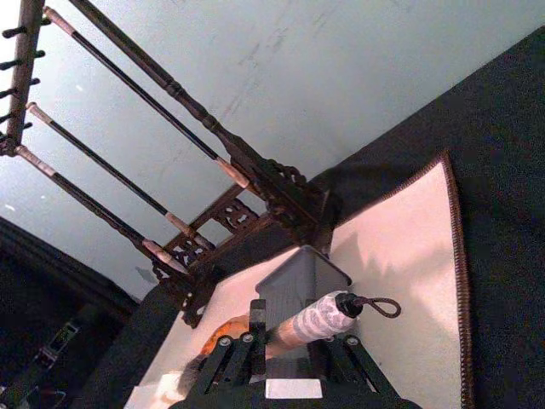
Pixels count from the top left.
Q: Is the surface at (x=370, y=217) less than 5.4 in out from the lens?
A: no
Q: For the surface at (x=493, y=309) and the surface at (x=298, y=290), which is farther from the camera?
A: the surface at (x=298, y=290)
Q: For this image, is the camera closer to the surface at (x=369, y=316) or not, when compared with the surface at (x=387, y=192)?
A: yes
